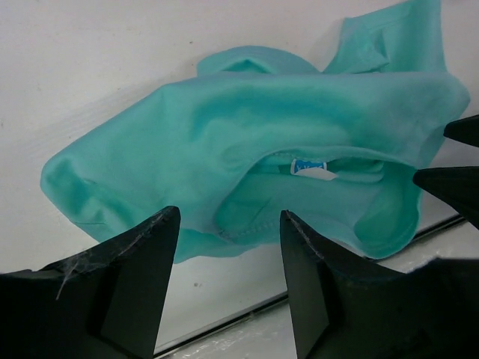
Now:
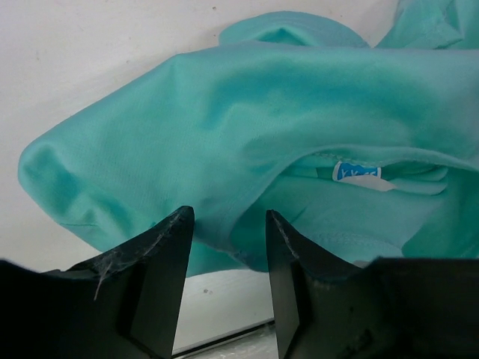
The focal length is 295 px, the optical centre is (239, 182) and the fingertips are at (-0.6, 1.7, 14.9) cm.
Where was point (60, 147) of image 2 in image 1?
[77, 159]
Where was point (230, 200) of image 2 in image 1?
[212, 195]
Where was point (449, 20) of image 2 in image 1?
[378, 48]
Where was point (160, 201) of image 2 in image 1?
[156, 200]
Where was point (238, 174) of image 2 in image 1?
[217, 174]
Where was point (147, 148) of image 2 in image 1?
[144, 158]
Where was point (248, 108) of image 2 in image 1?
[223, 123]
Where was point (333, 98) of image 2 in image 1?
[287, 112]
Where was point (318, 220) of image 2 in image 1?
[281, 206]
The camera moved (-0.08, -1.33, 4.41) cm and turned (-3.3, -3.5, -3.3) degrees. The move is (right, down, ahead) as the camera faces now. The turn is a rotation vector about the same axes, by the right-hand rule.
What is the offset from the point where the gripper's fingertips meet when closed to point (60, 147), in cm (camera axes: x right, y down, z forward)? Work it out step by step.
In image 1: (77, 159)
Lens distortion: small
Without the rotation = (77, 159) rotated by (3.3, 3.5, 3.3) degrees = (101, 134)
Shift in x = 101 - 60 = 41 px
Pixels from centre = 101 - 239 = -138 px
Depth = (focal length * move right - pixels from centre * move ahead) / shift = (295 * (-0.08) - (-138) * 4.41) / 41 = (-23.6 - (-608.58)) / 41 = 584.98 / 41 = 14.3 cm
Right of the camera = (x - centre x) * depth / focal length = (60 - 239) * 14.3 / 295 = -8.7 cm
Down from the camera = (y - centre y) * depth / focal length = (147 - 182) * 14.3 / 295 = -1.7 cm
Offset = (right, down, depth) - fingertips = (-8.7, -1.7, 14.3) - (-0.6, 1.7, 14.9) = (-8.1, -3.4, -0.6) cm
Would closing now pinch that exact spot? no
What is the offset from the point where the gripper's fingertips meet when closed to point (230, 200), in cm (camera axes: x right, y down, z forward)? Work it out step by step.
In image 1: (212, 195)
Lens distortion: small
Without the rotation = (212, 195) rotated by (3.3, 3.5, 3.3) degrees = (230, 177)
Shift in y = 177 - 200 = -23 px
Pixels from centre = 177 - 182 = -5 px
Depth = (focal length * move down - pixels from centre * move ahead) / shift = (295 * (-1.33) - (-5) * 4.41) / (-23) = (-392.35 - (-22.05)) / (-23) = -370.3 / (-23) = 16.1 cm
Right of the camera = (x - centre x) * depth / focal length = (230 - 239) * 16.1 / 295 = -0.5 cm
Down from the camera = (y - centre y) * depth / focal length = (200 - 182) * 16.1 / 295 = 1.0 cm
Offset = (right, down, depth) - fingertips = (-0.5, 1.0, 16.1) - (-0.6, 1.7, 14.9) = (0.1, -0.7, 1.2) cm
Would closing now pinch that exact spot? maybe
